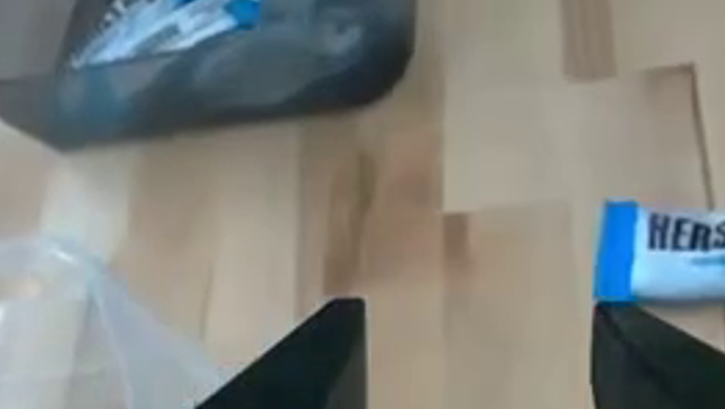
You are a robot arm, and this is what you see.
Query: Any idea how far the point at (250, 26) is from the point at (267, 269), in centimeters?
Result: 8.7 cm
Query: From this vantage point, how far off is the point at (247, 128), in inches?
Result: 14.1 in
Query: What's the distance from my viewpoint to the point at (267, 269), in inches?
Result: 12.8 in
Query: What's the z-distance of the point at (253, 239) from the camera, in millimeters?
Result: 333 mm
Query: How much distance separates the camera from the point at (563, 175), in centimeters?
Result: 29.3 cm
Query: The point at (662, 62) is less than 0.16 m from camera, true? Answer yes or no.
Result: no
